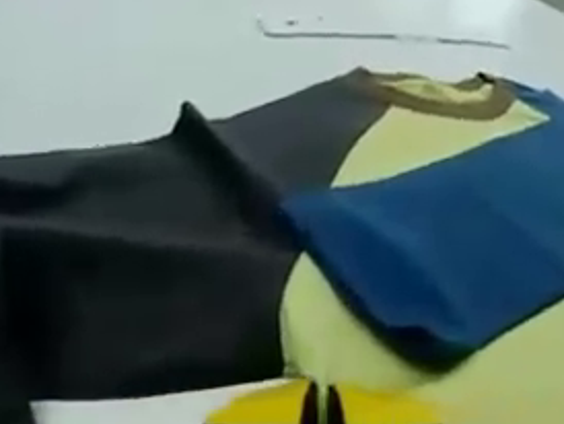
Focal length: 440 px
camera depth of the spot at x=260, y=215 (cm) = 18
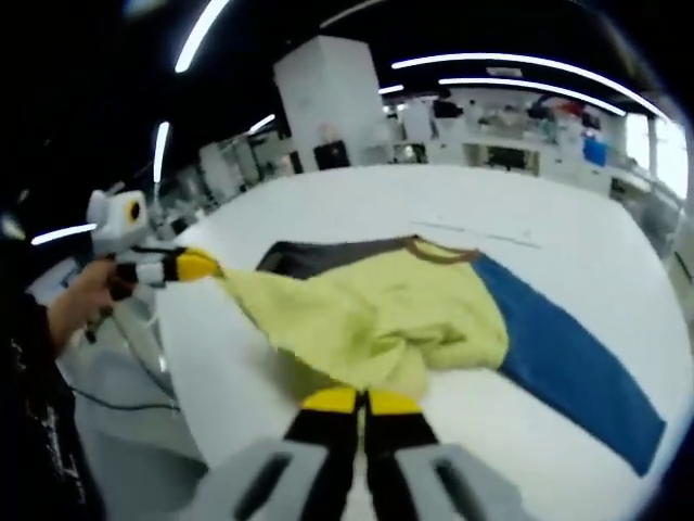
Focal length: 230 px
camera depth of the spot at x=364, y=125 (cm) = 250
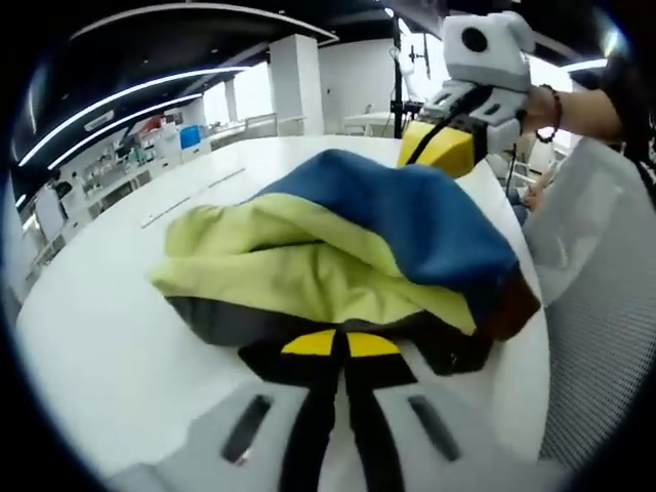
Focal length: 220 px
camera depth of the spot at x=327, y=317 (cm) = 12
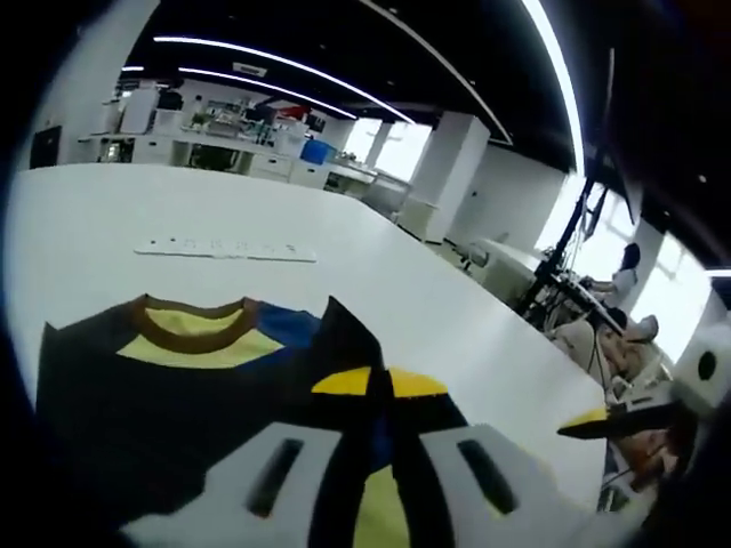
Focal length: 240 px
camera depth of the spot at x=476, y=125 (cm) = 364
